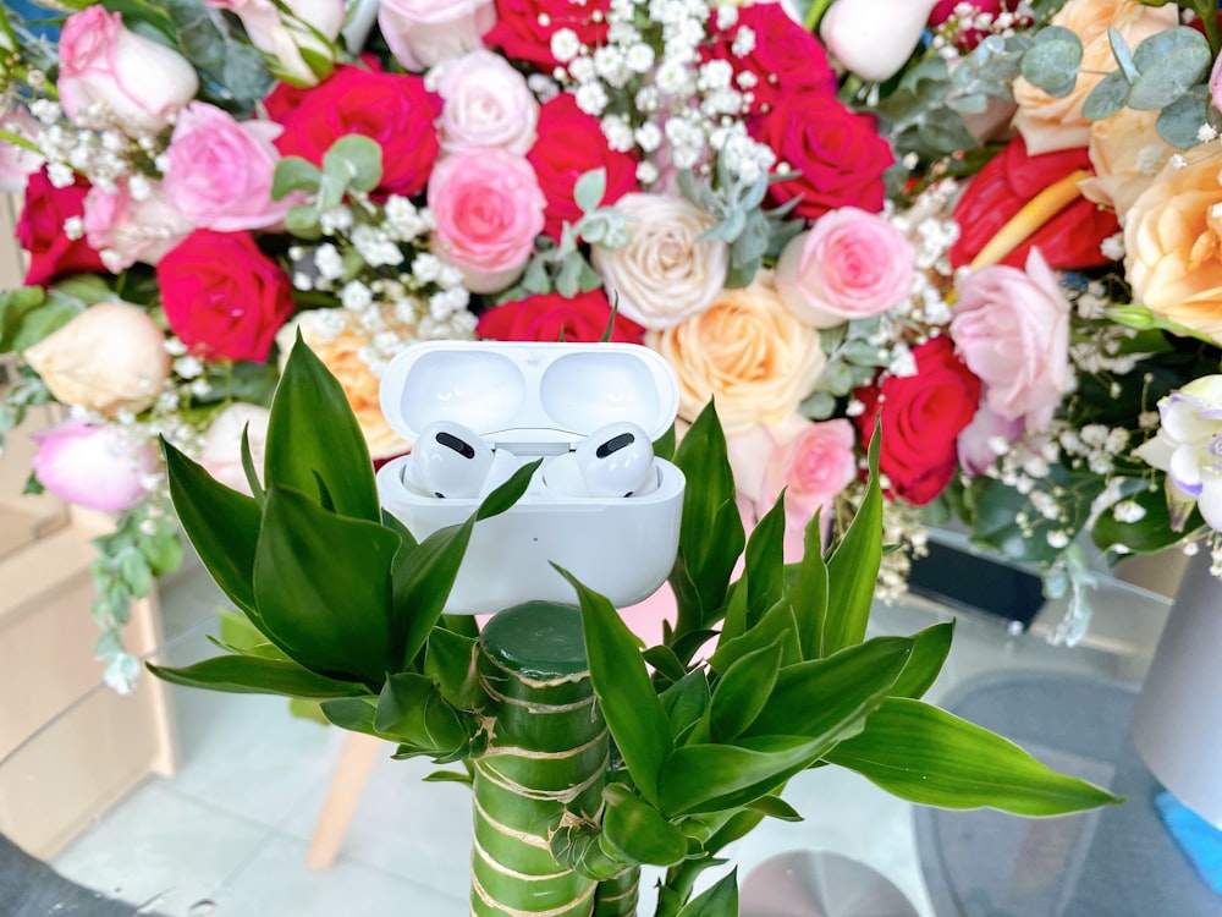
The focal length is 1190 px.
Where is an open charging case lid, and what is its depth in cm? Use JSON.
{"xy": [529, 390], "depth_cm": 25.2}
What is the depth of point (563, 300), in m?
0.414
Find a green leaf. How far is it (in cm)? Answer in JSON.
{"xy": [958, 764], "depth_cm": 21.8}
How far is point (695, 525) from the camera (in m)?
0.278
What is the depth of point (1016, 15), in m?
0.426
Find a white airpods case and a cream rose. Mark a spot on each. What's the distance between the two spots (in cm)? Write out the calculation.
White airpods case: pixel (529, 432), depth ≈ 25.0 cm
Cream rose: pixel (742, 357), depth ≈ 42.9 cm
Offset in the image plane ≈ 7.2 cm
Depth offset = 42.9 - 25.0 = 17.9 cm
Total distance = √(offset in the image plane² + depth offset²) = √(7.2² + 17.9²) = 19.3 cm
